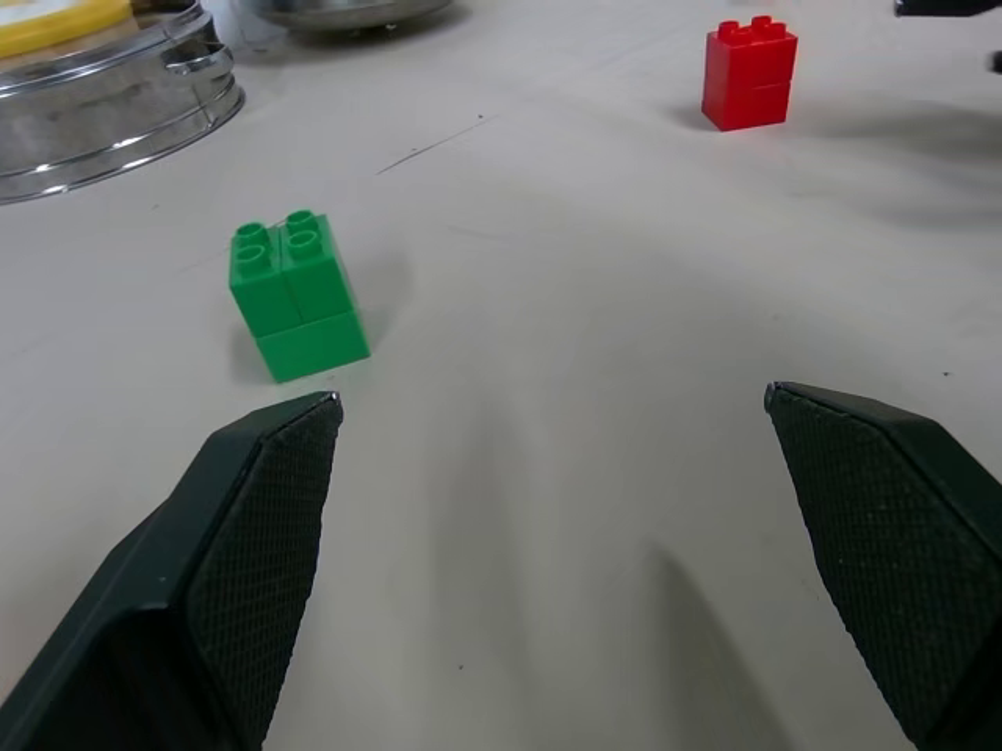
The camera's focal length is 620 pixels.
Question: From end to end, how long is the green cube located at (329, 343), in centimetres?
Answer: 3.0 cm

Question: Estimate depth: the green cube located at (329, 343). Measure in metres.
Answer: 0.185 m

